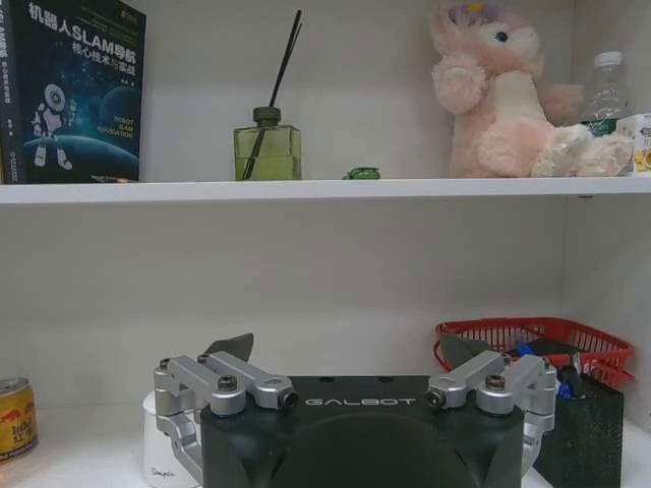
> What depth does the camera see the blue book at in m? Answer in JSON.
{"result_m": 0.489}
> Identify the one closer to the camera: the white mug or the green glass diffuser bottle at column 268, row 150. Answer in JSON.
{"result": "white mug"}
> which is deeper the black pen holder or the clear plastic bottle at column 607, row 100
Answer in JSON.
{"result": "clear plastic bottle"}
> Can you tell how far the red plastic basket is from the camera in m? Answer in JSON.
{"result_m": 0.527}
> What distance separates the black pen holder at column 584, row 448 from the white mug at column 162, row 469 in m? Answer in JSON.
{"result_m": 0.465}
